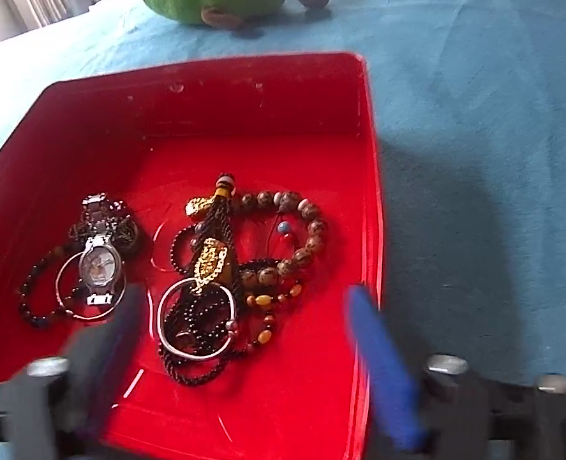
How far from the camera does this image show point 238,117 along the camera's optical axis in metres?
0.276

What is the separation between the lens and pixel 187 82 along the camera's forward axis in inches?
10.10

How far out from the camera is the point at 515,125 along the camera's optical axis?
0.857 ft

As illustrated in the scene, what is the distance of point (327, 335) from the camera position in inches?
7.84

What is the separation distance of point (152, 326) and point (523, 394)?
0.192 meters

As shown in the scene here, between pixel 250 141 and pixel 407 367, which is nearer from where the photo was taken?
pixel 407 367

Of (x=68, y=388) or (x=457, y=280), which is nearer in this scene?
(x=68, y=388)

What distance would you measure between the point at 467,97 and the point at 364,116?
0.124m

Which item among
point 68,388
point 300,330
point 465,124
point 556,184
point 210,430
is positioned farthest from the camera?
point 465,124

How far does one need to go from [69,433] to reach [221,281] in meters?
0.147

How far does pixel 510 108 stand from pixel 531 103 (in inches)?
1.06

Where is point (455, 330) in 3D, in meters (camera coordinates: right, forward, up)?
(0.091, 0.189, -0.054)

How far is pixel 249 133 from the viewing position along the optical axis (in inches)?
11.29

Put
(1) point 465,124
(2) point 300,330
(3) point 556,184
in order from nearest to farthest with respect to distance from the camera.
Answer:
(2) point 300,330
(3) point 556,184
(1) point 465,124

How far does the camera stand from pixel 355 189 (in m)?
0.250

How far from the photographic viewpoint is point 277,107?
26.5cm

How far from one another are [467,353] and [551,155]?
16.7cm

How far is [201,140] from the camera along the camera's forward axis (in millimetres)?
294

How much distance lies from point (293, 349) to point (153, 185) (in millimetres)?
158

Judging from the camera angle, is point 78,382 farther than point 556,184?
No

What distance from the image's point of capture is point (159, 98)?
0.269 m

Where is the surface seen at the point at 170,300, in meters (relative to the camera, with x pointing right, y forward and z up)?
(-0.064, 0.218, -0.042)

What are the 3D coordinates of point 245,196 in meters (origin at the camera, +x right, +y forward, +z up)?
(-0.023, 0.243, 0.021)
